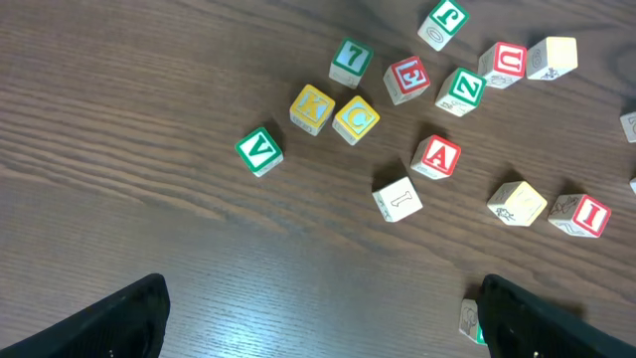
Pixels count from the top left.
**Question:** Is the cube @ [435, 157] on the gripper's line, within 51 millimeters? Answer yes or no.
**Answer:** No

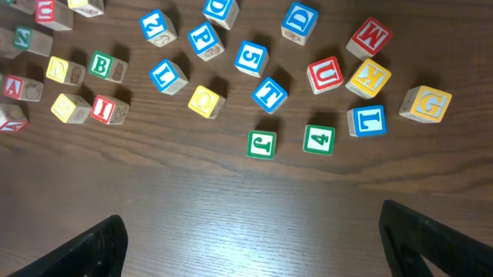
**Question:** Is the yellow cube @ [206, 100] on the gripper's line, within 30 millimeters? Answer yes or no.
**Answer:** No

